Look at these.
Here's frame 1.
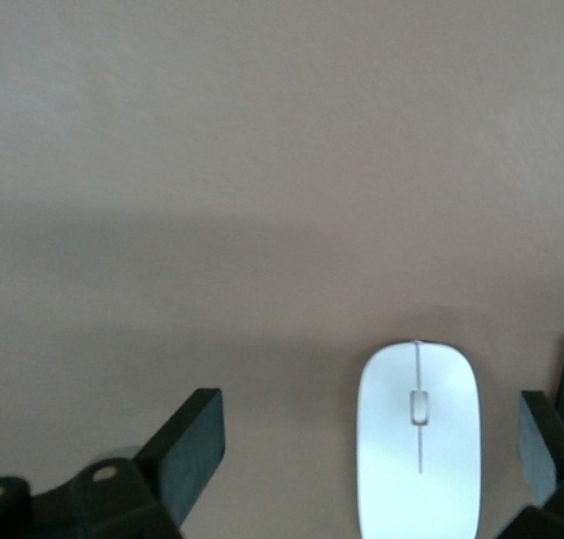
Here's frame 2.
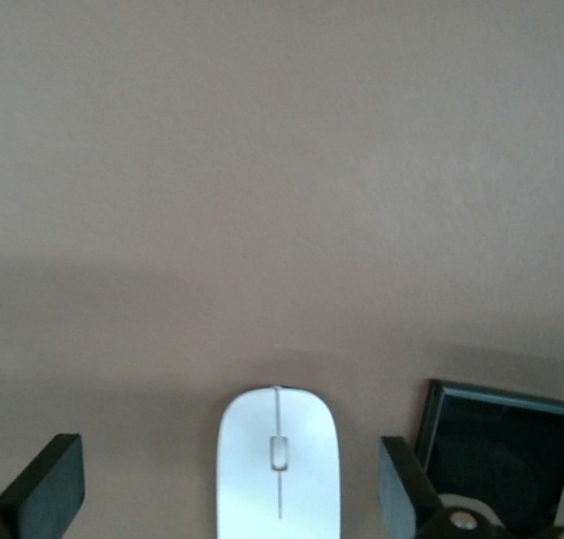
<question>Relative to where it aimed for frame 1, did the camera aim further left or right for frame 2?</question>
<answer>right</answer>
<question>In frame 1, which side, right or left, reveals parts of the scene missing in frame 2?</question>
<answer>left</answer>
